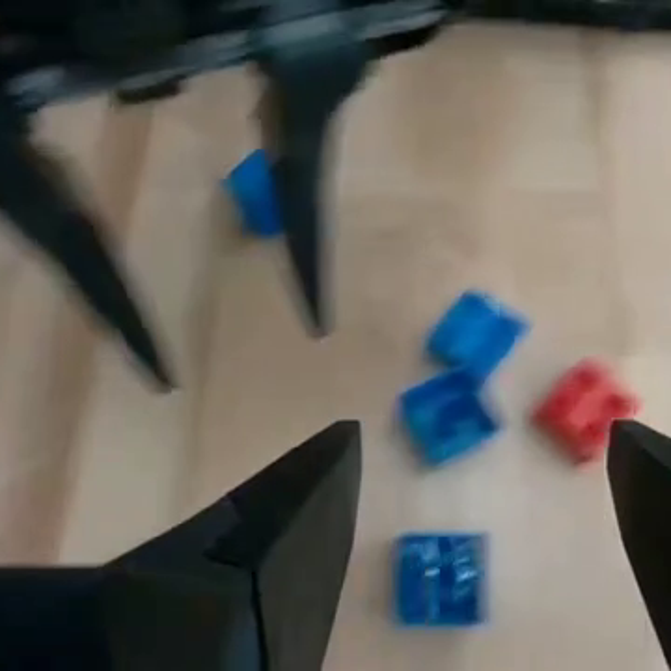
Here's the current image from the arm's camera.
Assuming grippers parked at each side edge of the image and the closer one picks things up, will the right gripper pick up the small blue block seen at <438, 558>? yes
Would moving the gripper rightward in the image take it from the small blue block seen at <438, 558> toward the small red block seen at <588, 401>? yes
